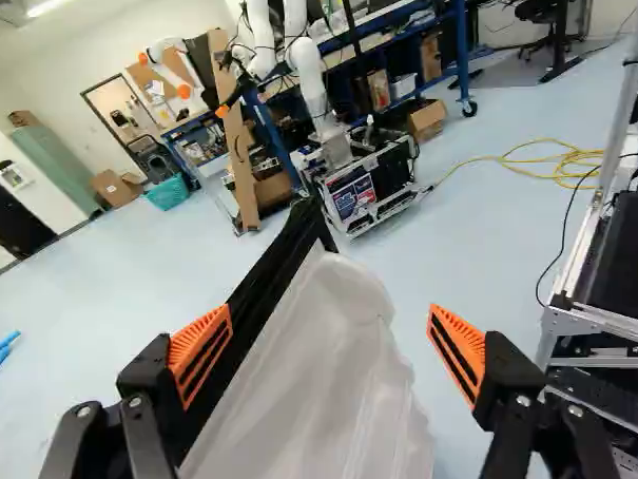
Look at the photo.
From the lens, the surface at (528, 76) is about 255.2 centimeters away.
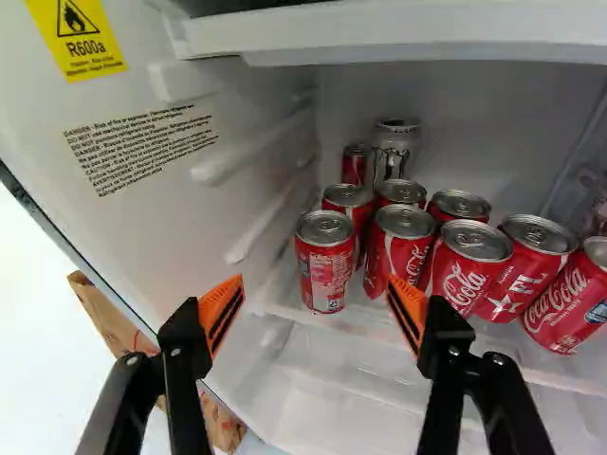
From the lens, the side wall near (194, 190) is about 15.8 centimeters away.
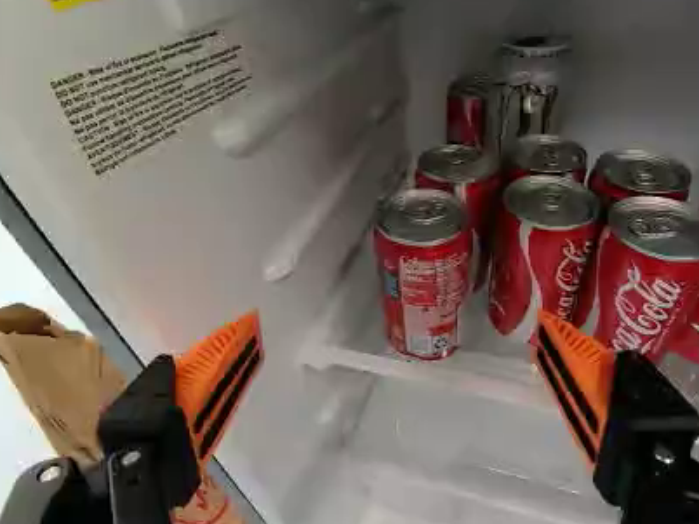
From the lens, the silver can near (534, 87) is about 29.1 centimeters away.
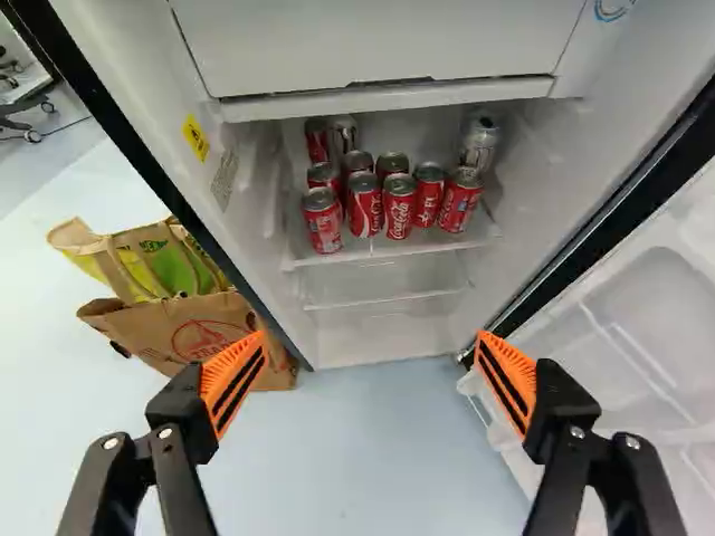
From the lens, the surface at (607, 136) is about 26.4 centimeters away.
